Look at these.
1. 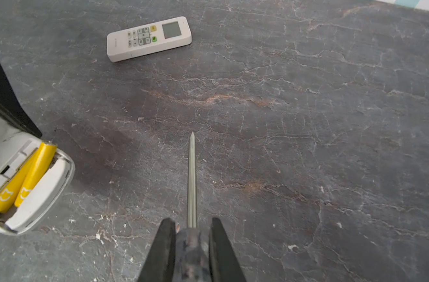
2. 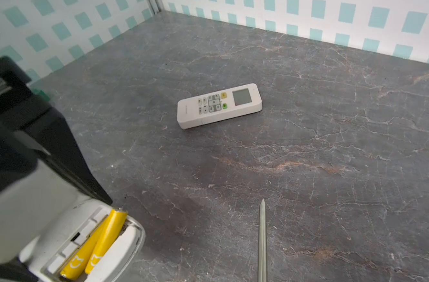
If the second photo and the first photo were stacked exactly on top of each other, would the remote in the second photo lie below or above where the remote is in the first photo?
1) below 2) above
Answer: 1
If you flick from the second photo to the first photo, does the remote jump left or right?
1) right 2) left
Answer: 2
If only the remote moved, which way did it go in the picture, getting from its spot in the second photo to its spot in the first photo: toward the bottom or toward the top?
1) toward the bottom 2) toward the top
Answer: 2
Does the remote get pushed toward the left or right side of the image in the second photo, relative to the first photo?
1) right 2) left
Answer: 1
